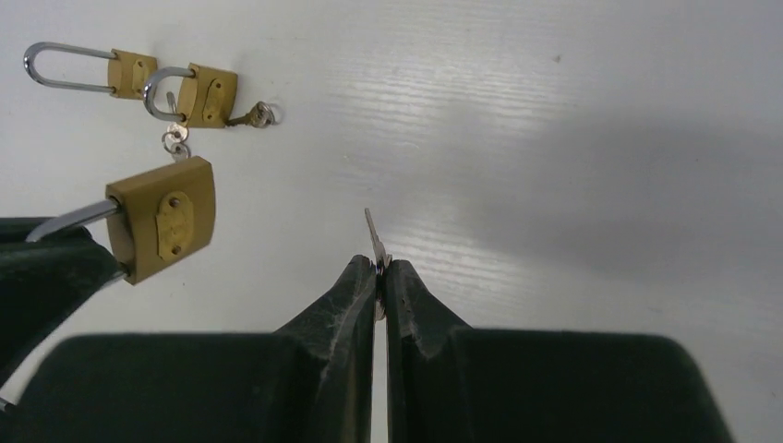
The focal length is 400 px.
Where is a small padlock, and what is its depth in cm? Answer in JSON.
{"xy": [208, 89], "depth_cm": 23.1}
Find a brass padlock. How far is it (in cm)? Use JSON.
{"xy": [156, 207], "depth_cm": 12.0}
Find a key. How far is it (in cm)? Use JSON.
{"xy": [259, 117], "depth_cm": 24.5}
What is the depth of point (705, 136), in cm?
16.9
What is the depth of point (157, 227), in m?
0.123
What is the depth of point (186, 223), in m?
0.133
